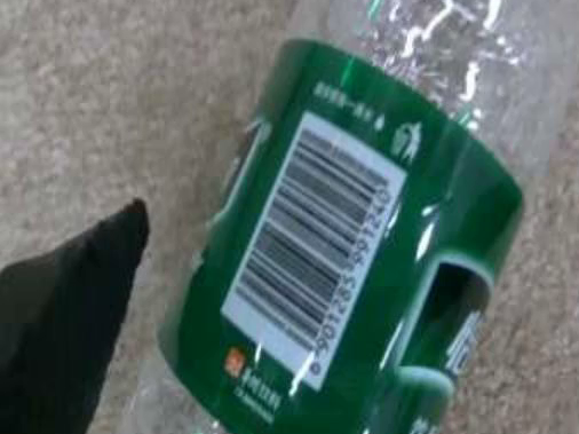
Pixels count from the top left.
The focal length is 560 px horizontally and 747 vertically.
Operator: Depth estimate for the spot at (63, 399), please. (Unit: centimeters) Tell me briefly.
Robot: 9.3 cm or so.
Operator: Which is the more faraway one, the spot at (118, 197) or the spot at (399, 162)? Tell me briefly.
Robot: The spot at (118, 197), by depth.
Operator: Of the spot at (82, 249) and the spot at (13, 180), which lies nearer to the camera? Tell me briefly.
Robot: Closer: the spot at (82, 249)
